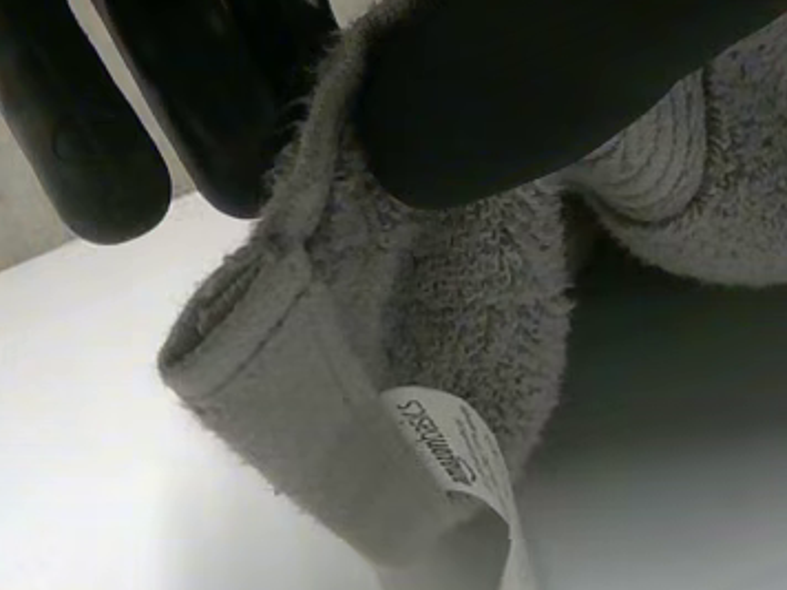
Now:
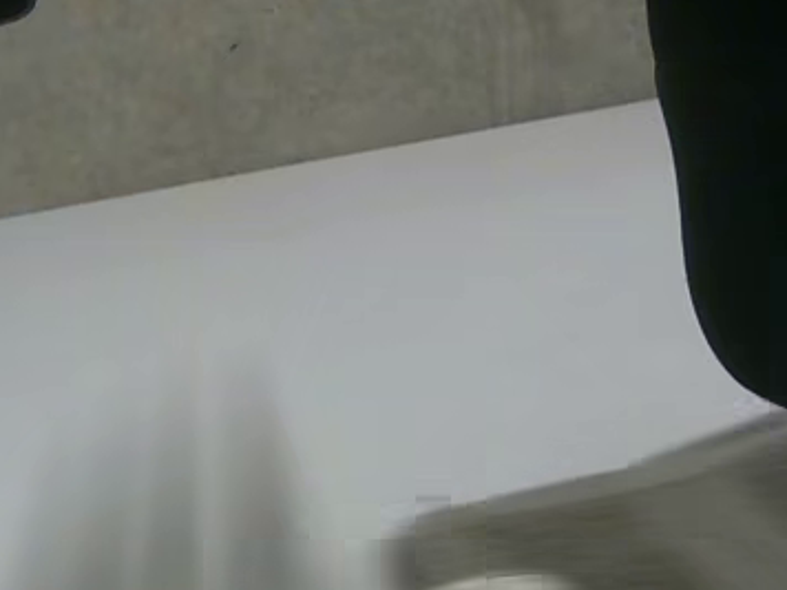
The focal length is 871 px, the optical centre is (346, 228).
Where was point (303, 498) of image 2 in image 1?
out of view
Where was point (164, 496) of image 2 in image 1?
out of view
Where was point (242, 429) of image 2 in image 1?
out of view
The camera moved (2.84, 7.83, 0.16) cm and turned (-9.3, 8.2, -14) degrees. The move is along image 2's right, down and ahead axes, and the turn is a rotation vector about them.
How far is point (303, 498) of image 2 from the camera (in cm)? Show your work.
In image 1: out of view, so can't triangulate
Depth ~ 30.0 cm
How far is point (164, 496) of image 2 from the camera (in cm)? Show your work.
In image 1: out of view, so can't triangulate
Depth ~ 31.3 cm
